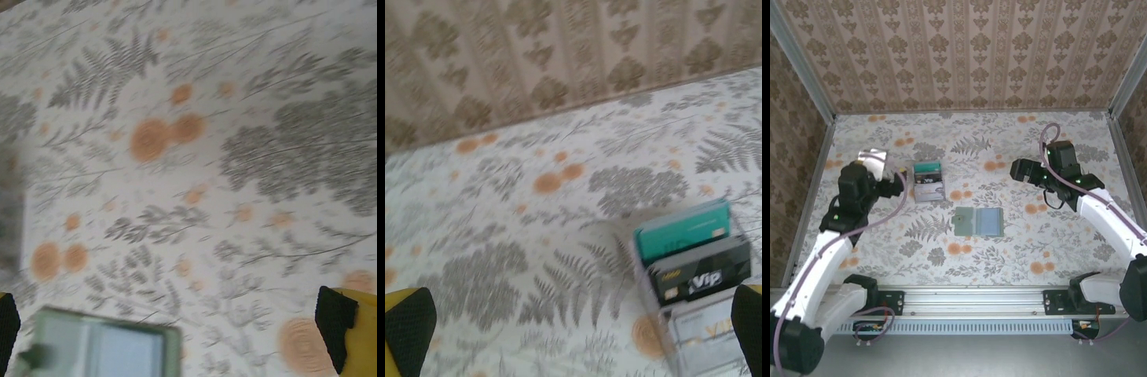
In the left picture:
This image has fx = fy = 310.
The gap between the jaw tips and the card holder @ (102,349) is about 216 mm.
